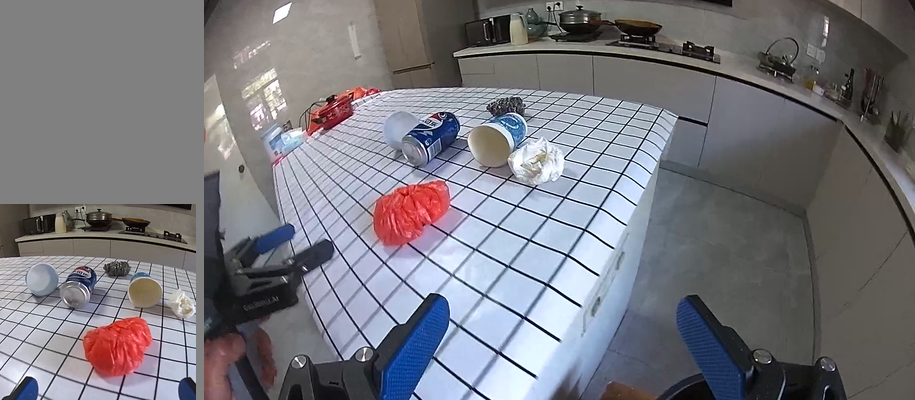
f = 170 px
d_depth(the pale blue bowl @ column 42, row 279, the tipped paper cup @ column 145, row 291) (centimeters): 5.6
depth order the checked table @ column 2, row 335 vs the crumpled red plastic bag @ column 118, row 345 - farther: checked table
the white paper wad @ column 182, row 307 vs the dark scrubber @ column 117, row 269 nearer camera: white paper wad
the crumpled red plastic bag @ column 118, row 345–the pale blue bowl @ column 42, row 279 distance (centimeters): 27.4
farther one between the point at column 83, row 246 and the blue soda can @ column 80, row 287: point at column 83, row 246
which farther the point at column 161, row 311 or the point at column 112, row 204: point at column 112, row 204
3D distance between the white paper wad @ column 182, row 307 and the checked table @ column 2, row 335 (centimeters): 35.8
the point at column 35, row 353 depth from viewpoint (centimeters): 24.4
